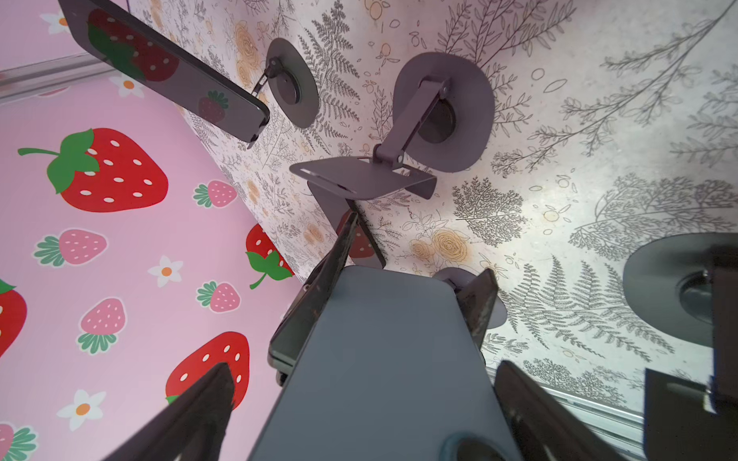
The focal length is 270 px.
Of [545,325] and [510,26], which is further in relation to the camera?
[545,325]

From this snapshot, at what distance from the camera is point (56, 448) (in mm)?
468

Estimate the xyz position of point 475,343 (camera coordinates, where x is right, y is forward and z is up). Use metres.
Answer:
(0.043, 0.111, -0.043)

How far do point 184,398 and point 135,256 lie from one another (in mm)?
659

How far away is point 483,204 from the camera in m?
0.23

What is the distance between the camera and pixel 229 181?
0.62 meters

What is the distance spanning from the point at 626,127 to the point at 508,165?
63 millimetres

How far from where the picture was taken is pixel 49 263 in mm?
488

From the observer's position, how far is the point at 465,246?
0.27 metres

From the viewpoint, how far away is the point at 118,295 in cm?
53.8

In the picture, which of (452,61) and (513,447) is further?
(452,61)

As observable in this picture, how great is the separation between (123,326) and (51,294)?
125mm

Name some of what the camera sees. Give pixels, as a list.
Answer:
- empty phone stand [371,179]

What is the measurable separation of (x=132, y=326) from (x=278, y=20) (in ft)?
2.03

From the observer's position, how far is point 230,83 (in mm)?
222

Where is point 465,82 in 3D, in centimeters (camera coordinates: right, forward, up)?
(6.6, 18.3, 9.4)

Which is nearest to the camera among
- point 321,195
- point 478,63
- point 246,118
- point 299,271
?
point 478,63

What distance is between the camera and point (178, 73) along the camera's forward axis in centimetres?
21.8
